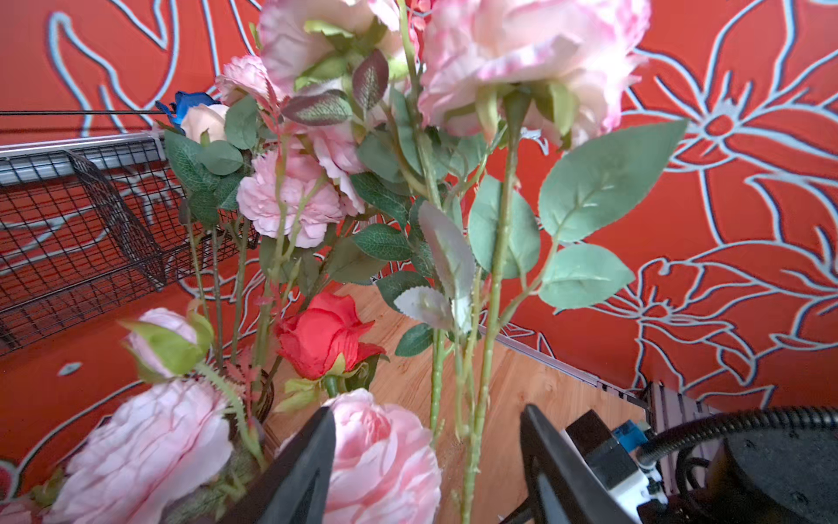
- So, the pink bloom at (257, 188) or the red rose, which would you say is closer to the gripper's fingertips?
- the red rose
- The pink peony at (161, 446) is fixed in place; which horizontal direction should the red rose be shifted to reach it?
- left
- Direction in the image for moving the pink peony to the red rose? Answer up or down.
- up
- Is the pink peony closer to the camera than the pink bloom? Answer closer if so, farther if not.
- closer
